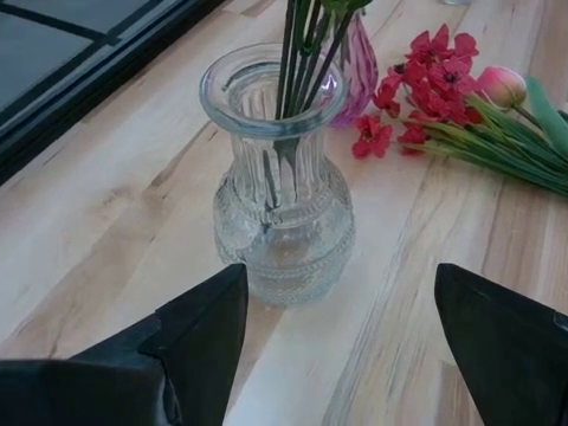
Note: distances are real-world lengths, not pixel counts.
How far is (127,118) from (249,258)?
20.6cm

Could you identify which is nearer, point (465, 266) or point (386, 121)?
point (465, 266)

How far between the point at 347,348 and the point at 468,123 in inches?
7.27

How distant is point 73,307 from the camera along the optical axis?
0.775 feet

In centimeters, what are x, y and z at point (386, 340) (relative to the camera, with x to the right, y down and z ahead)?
(5.9, 7.2, 21.4)

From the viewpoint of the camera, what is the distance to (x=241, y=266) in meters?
0.106

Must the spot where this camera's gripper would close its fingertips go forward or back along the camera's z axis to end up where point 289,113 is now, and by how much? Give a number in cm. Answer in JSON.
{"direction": "forward", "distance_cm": 2.3}

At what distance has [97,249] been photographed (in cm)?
25.8

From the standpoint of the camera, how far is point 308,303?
0.750ft

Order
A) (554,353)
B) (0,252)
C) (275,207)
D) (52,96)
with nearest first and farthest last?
(554,353) < (275,207) < (0,252) < (52,96)

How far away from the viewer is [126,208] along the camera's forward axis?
0.276 metres

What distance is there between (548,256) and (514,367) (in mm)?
212

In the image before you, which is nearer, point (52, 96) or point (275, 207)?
point (275, 207)

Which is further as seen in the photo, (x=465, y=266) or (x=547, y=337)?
(x=465, y=266)

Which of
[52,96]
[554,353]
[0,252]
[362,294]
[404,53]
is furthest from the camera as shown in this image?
[404,53]

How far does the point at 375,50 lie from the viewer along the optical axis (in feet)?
1.229

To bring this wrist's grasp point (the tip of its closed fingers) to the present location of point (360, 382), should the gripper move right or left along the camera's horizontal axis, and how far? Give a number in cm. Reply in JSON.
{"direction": "right", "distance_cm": 2.5}

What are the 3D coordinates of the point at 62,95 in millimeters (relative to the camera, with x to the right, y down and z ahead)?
(-183, -97, 326)

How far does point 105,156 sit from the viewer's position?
1.003 ft

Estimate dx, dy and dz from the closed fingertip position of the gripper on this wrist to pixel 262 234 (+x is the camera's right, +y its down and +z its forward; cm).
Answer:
(-2.7, -1.0, 7.3)

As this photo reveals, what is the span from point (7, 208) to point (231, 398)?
211 mm

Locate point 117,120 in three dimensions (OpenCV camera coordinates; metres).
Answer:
(-0.139, -0.078, 0.329)

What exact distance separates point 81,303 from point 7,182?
12.6 centimetres

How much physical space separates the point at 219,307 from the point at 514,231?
0.782 feet

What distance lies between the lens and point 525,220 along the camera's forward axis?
254mm

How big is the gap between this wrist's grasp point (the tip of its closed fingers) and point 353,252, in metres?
0.141

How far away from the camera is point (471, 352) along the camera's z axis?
85 millimetres
